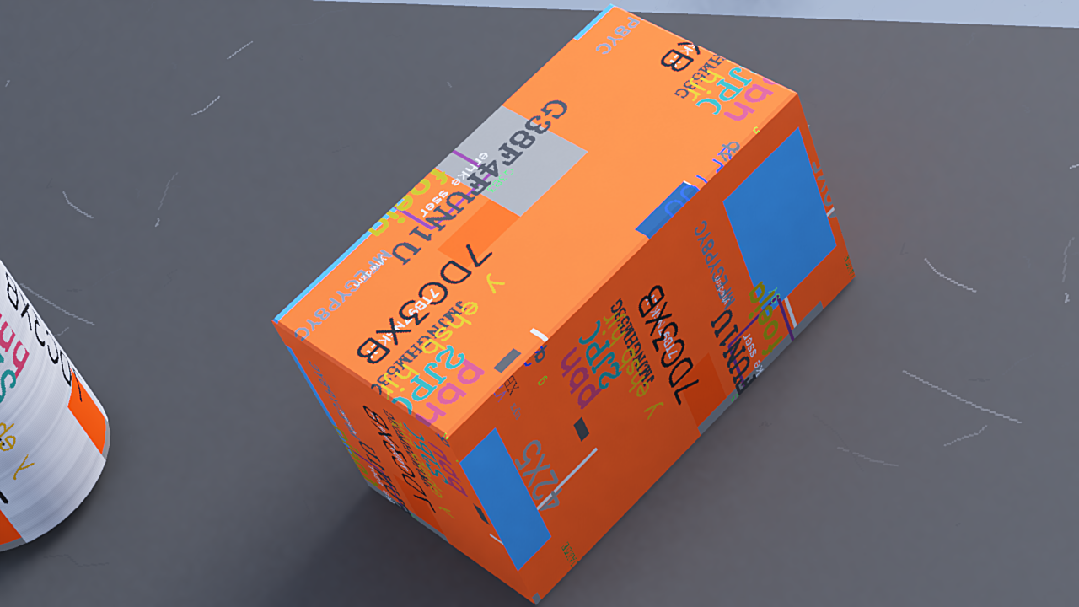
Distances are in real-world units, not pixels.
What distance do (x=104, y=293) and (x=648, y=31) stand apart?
0.20 m

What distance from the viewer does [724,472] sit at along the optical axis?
64.3 cm

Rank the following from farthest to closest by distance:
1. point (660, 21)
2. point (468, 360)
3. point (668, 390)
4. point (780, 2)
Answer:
point (780, 2)
point (660, 21)
point (668, 390)
point (468, 360)

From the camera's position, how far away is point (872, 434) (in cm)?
63.7

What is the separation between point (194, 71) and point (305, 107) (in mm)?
49

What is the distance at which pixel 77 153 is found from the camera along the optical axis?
800 mm

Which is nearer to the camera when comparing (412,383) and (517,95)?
(412,383)

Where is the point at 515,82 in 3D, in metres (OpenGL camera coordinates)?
(-0.007, 0.067, -0.760)

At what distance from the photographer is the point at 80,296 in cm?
75.7

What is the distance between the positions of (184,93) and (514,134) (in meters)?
0.20

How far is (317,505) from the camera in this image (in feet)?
2.22

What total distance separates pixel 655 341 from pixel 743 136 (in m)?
0.06

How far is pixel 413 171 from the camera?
29.46 inches

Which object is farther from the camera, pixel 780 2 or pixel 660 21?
pixel 780 2

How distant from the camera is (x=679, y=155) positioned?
2.025 feet

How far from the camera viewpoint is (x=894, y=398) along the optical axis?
2.106 feet

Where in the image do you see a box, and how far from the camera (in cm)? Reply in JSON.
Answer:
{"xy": [573, 296], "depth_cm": 59.8}

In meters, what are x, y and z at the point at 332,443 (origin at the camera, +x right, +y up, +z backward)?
(-0.056, -0.038, -0.689)
